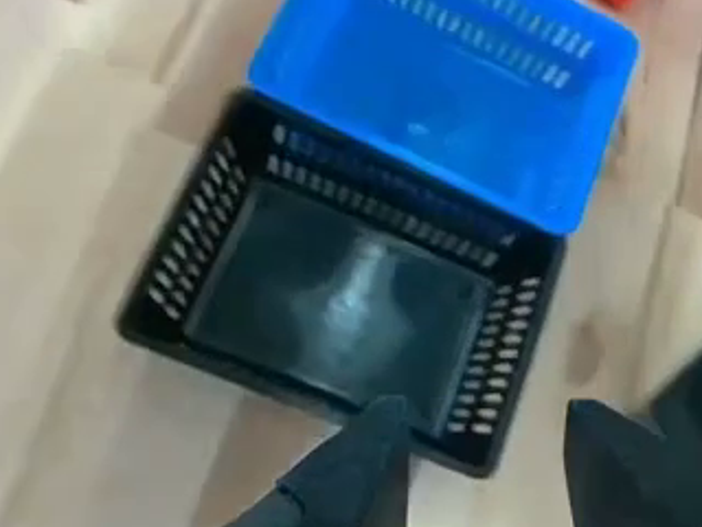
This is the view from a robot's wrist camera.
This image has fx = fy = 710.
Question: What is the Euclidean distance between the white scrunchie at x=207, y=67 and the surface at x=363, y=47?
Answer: no white scrunchie in view

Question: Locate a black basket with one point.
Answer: x=332, y=293

